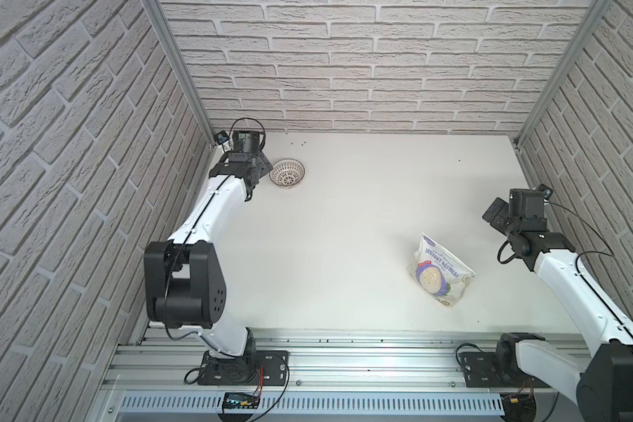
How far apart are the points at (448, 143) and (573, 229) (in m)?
0.48
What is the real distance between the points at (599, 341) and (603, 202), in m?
0.56
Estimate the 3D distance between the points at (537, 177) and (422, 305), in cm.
66.8
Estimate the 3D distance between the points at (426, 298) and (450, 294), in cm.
9.2
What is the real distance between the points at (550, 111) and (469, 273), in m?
0.71
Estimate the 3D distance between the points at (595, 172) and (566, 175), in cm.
11.8
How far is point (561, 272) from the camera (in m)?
0.53
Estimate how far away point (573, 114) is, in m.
0.98
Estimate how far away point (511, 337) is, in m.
0.67
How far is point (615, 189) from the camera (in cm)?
82.0
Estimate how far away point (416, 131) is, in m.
1.25
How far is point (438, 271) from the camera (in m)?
0.77
